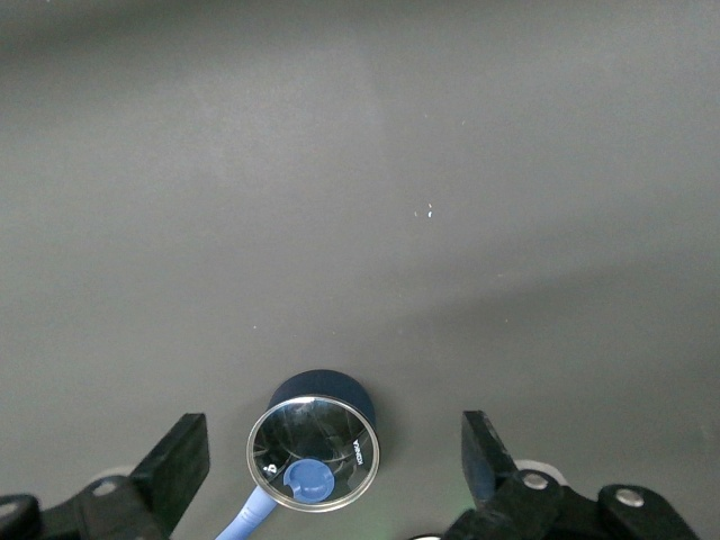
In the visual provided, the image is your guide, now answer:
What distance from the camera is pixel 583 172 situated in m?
0.56

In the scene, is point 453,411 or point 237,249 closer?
point 237,249

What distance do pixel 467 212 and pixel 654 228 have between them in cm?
24.9

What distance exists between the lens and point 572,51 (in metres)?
0.52

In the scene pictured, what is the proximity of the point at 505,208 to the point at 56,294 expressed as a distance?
0.62 meters

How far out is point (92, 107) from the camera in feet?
1.78

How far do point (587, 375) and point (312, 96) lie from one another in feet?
1.76

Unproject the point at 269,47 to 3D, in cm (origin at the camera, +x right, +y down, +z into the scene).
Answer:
(-11.4, -27.5, 52.5)

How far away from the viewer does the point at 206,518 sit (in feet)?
2.25

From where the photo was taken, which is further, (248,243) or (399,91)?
(248,243)

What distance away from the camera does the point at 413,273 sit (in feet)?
1.93

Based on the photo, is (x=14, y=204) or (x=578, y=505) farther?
(x=14, y=204)

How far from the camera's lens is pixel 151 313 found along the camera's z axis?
1.987 ft

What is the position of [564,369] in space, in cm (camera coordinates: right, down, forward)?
(28.6, 13.5, 61.9)

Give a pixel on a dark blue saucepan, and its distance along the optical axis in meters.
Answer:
(321, 444), 0.560 meters

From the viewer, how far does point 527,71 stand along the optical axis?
0.53m

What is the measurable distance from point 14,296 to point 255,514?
0.45 m

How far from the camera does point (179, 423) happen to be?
138mm
